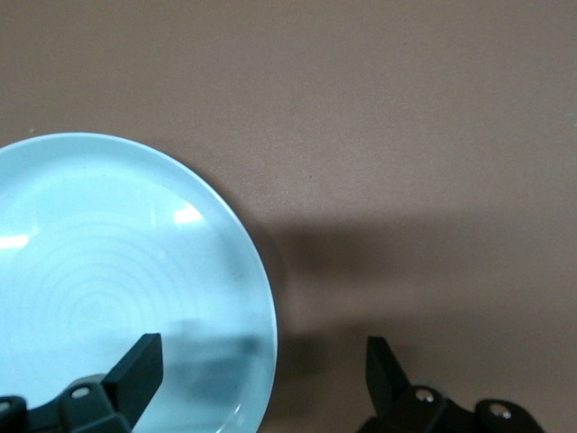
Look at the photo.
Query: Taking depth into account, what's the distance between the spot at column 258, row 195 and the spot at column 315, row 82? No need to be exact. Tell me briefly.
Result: Approximately 6 cm.
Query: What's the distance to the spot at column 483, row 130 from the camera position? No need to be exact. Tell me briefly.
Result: Roughly 16 cm from the viewpoint.
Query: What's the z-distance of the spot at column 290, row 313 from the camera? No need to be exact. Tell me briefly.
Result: 17 cm or so.
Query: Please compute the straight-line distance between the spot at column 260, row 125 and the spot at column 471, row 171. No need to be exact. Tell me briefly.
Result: About 10 cm.
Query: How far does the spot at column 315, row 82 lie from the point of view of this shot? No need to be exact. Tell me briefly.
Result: About 17 cm from the camera.
